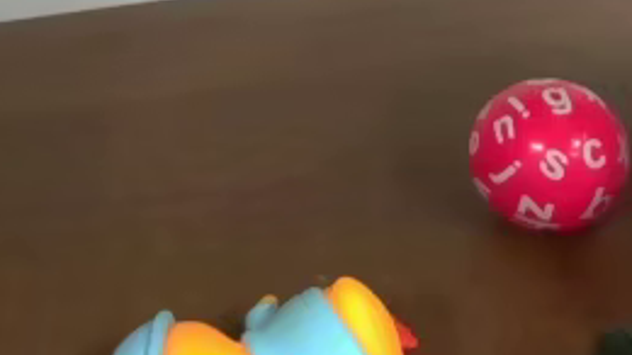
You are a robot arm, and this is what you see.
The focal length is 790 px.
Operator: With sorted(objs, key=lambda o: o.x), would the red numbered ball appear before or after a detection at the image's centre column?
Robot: after
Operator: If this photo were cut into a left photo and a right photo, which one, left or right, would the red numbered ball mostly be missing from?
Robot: left
